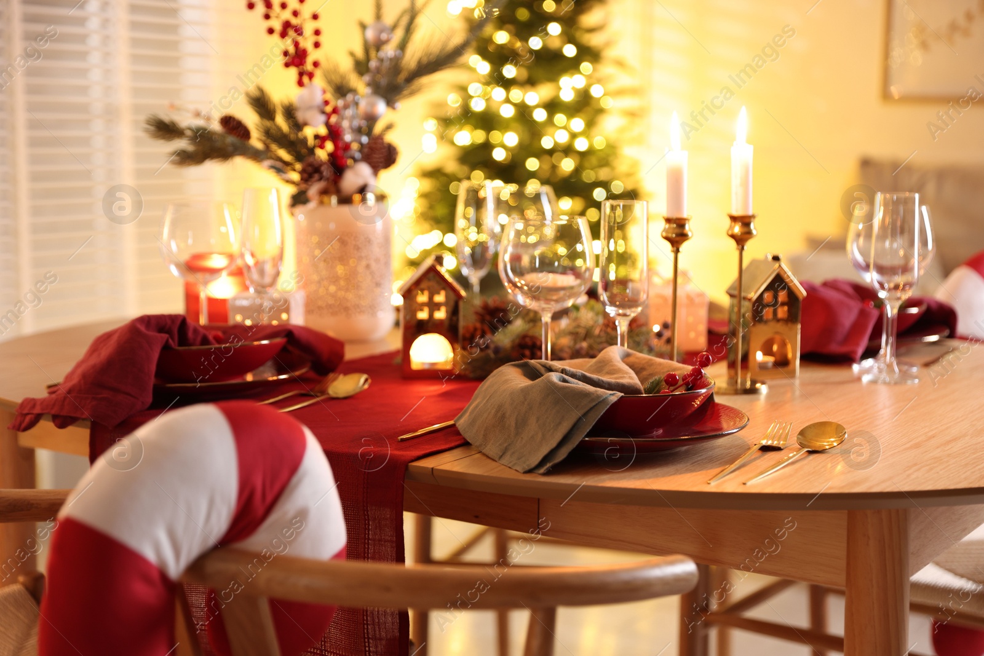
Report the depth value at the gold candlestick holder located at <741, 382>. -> I'd say 185.0 centimetres.
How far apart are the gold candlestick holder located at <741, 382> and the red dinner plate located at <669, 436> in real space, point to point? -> Looks like 35.5 centimetres.
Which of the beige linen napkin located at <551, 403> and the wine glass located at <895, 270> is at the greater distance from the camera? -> I think the wine glass.
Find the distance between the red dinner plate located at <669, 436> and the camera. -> That's 152.4 centimetres.
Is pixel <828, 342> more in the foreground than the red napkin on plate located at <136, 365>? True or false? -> False.
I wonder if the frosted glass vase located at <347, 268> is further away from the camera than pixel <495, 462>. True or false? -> True.
